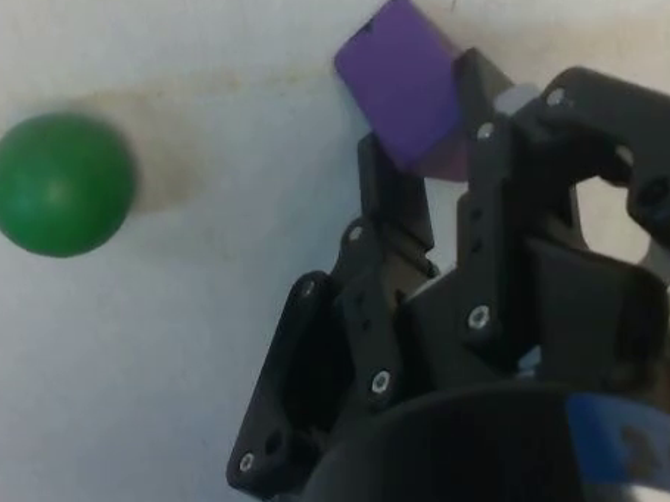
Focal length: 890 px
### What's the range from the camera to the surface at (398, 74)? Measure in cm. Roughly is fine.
25 cm

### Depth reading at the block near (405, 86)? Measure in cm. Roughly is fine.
25 cm

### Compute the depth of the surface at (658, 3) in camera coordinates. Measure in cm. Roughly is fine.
25 cm

